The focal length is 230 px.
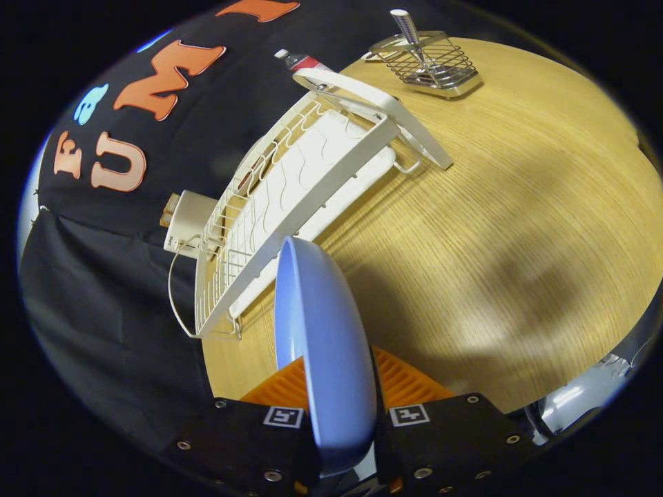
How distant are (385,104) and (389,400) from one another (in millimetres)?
163

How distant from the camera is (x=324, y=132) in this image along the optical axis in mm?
320

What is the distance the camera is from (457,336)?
0.353ft

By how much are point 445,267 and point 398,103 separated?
0.385 feet

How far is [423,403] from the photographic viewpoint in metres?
0.059

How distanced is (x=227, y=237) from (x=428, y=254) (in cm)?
42.6

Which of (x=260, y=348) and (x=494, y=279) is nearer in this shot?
(x=494, y=279)

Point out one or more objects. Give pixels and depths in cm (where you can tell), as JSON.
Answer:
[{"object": "wire basket", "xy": [433, 65]}, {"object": "white wire dish rack", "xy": [295, 207]}, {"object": "wooden table", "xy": [516, 241], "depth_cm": 9.8}, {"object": "blue plate", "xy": [322, 346]}, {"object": "spoon", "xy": [411, 34]}]

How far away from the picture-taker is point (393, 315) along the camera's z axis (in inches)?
5.77

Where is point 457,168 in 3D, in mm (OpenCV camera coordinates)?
(96, -73, 146)

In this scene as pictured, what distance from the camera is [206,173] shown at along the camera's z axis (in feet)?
2.298

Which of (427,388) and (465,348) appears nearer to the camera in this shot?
(427,388)

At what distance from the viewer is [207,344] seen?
444mm

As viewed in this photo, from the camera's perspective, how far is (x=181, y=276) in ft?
2.625

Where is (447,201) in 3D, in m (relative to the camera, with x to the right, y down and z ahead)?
(0.083, -0.039, 0.144)

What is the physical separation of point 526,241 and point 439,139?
0.134 metres

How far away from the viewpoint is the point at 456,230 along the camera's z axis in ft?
0.437

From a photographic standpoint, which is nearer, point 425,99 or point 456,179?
point 456,179
